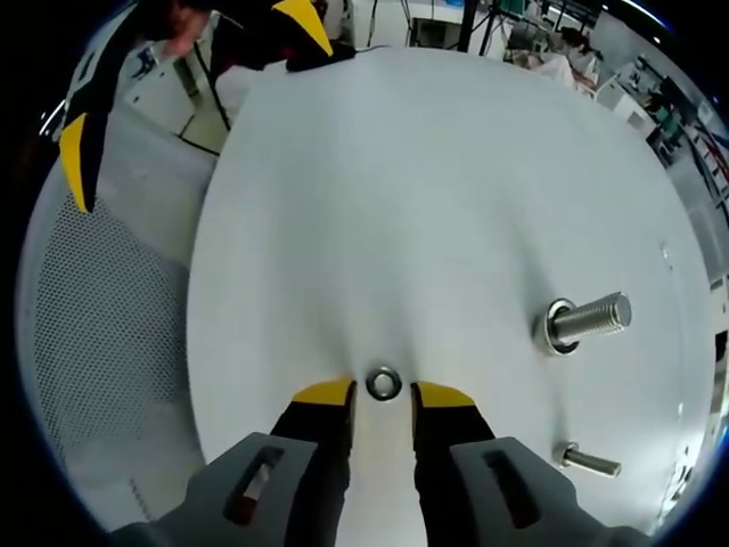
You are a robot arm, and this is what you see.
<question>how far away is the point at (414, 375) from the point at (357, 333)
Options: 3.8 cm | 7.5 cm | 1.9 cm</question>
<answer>3.8 cm</answer>
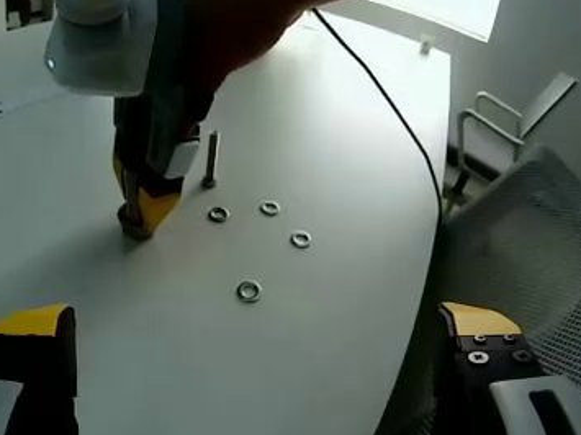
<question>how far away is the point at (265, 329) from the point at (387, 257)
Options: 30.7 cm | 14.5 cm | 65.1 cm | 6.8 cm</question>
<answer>14.5 cm</answer>
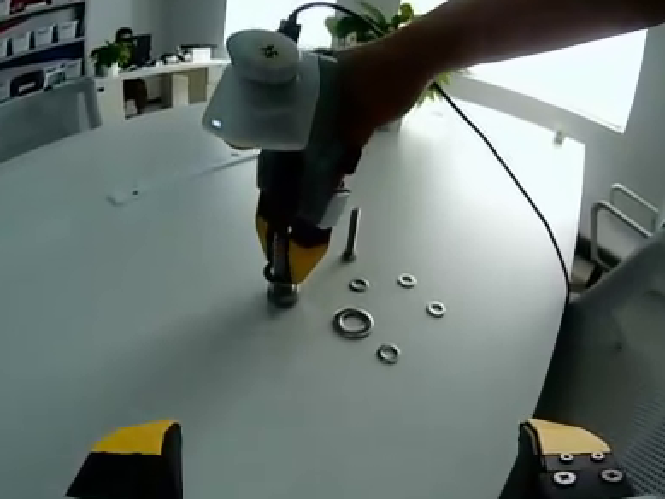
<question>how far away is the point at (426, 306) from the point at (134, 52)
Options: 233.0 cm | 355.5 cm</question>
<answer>355.5 cm</answer>
